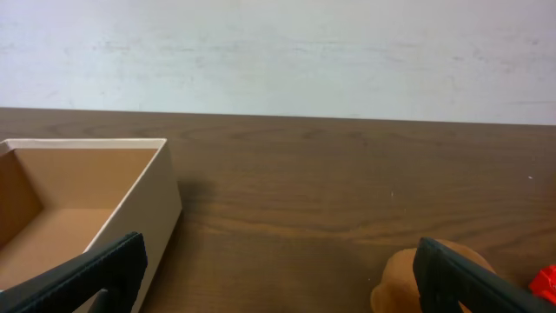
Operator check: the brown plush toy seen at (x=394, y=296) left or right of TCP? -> Confirmed: right.
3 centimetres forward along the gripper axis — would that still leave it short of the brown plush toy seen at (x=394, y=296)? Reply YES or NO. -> YES
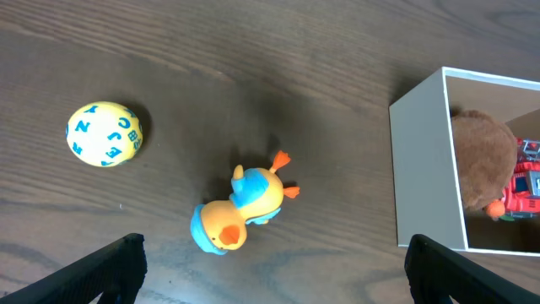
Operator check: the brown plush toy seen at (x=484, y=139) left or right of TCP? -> Confirmed: right.
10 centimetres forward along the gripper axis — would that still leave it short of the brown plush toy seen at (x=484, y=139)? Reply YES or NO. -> YES
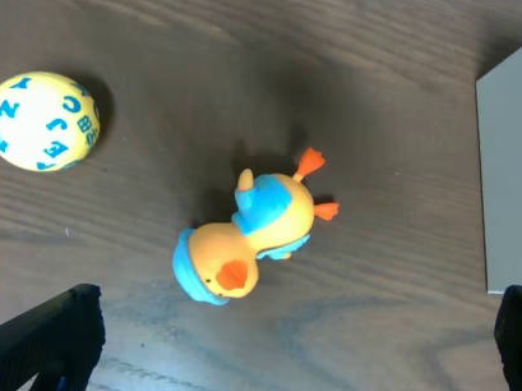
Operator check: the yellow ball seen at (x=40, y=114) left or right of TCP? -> Confirmed: left.
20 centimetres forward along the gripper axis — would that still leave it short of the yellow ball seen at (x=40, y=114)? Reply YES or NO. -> NO
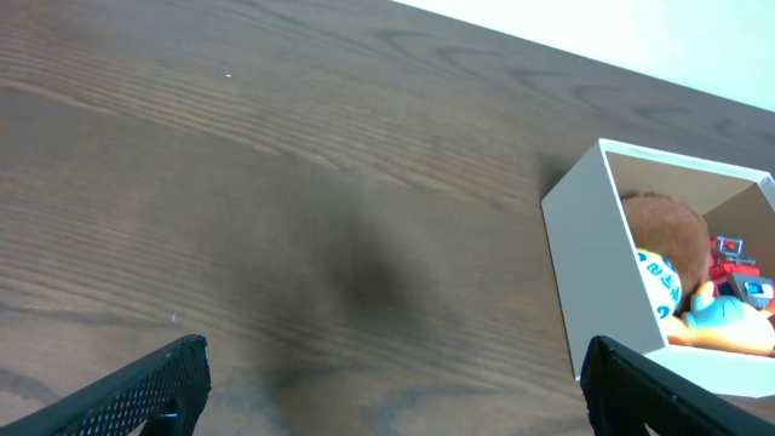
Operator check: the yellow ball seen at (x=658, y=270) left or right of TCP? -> Confirmed: right.
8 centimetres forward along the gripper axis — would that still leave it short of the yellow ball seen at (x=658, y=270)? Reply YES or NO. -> YES
